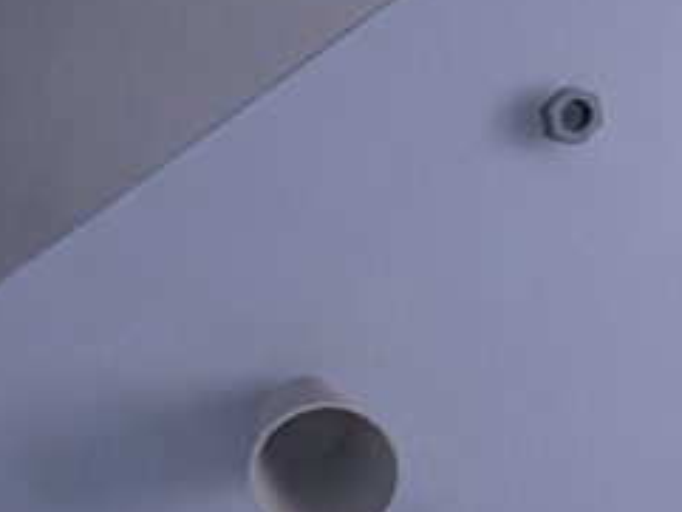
deeper object, the nut at (587,114) vs the spot at (216,35)	the spot at (216,35)
est. distance the cup at (321,465) to the nut at (587,114)	28.8cm
the cup at (321,465) camera range	55.2cm
depth to the spot at (35,292)	52.2cm
3D distance between the spot at (349,151) and the spot at (46,439)	28.2cm
